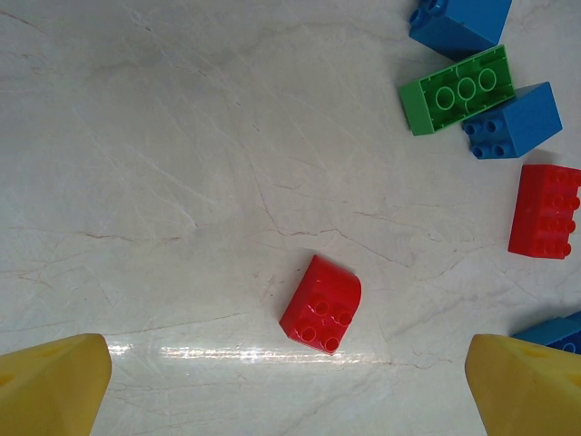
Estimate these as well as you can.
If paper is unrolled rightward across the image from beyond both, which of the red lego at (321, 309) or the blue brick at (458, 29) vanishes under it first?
the red lego
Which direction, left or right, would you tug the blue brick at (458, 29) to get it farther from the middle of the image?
right
